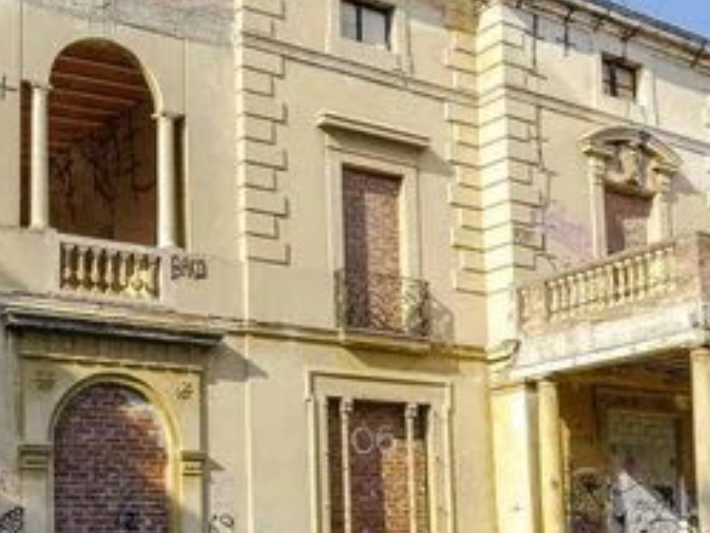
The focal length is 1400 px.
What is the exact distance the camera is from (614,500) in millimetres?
23900

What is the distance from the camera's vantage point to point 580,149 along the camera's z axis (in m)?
24.9

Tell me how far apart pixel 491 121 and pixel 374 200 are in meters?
2.80

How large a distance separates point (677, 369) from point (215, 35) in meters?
9.69

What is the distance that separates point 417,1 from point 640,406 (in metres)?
7.98

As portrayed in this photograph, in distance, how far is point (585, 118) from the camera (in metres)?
25.1

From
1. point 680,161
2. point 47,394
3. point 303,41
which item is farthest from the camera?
point 680,161

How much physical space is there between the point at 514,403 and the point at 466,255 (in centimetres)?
260

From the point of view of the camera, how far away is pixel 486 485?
2289cm

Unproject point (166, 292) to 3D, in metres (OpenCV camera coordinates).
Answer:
(-2.66, 0.36, 19.61)

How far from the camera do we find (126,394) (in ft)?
62.2

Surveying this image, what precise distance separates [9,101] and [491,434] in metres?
9.64

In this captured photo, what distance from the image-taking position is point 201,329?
1957 centimetres

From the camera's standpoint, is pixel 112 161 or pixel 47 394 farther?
pixel 112 161

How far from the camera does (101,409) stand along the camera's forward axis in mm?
18706

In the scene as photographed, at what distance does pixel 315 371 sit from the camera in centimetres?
2101

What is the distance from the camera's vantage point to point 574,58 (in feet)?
82.7

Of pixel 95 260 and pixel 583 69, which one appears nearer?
pixel 95 260

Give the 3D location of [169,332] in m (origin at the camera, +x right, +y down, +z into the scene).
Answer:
(-2.56, 0.90, 19.15)

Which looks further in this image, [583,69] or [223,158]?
[583,69]

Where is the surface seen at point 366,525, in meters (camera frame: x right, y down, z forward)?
(0.17, 3.98, 21.39)

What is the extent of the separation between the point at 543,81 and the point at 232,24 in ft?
20.0

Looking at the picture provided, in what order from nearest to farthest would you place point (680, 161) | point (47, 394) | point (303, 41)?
point (47, 394) → point (303, 41) → point (680, 161)
